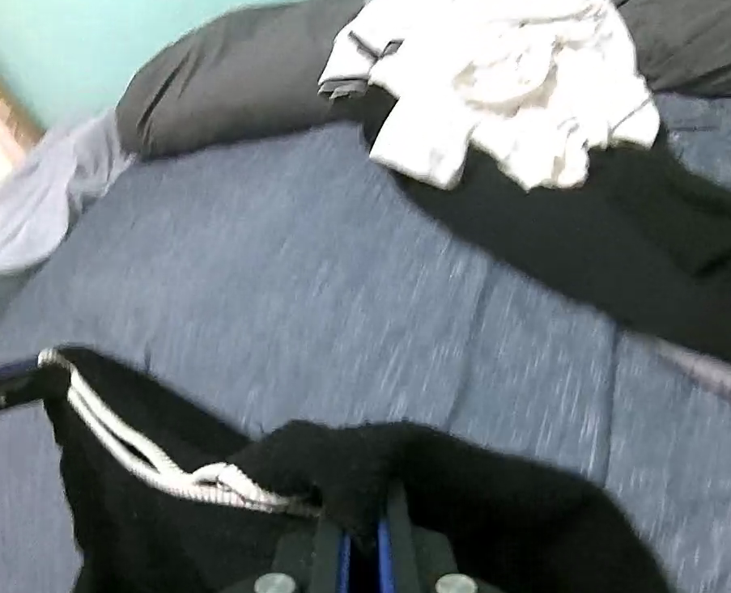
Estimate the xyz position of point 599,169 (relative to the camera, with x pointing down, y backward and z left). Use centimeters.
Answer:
(-12.6, -42.8, -22.0)

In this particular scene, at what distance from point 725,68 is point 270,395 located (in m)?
0.65

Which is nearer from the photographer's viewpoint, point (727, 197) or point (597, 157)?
point (727, 197)

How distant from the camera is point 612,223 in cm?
39.1

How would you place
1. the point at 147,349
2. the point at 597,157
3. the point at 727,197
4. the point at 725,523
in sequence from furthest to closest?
the point at 147,349 > the point at 597,157 > the point at 727,197 > the point at 725,523

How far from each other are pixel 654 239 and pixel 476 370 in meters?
0.19

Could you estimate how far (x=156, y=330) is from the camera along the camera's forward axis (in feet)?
1.86

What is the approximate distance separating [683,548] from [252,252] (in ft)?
1.77

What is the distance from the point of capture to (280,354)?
453mm

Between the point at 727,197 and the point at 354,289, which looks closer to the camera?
the point at 727,197

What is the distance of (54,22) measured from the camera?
3.844ft

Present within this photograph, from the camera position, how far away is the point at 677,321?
0.30 m

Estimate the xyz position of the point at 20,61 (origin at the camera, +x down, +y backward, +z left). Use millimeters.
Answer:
(-904, -1341, 1222)

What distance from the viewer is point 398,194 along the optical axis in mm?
572

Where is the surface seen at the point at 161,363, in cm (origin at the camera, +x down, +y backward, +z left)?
(7.0, -51.5, 22.5)

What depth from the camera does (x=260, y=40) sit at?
82.7cm

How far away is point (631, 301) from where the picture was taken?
333 millimetres

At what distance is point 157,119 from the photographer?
3.100 feet

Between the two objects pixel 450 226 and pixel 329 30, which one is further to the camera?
pixel 329 30

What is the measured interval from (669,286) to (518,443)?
0.547ft

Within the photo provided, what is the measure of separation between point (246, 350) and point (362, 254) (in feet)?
0.50

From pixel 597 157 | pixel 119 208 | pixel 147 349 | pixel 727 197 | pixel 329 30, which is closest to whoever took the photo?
pixel 727 197

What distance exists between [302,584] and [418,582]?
0.02m
